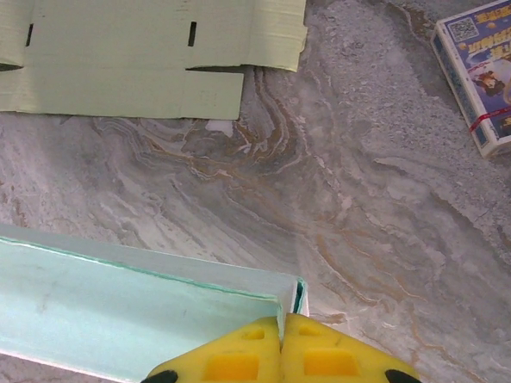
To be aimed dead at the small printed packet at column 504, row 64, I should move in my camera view up.
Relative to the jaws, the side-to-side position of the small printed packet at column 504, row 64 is 13.2 centimeters right.
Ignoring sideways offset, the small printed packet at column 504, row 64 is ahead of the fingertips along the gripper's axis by 14.0 centimeters.
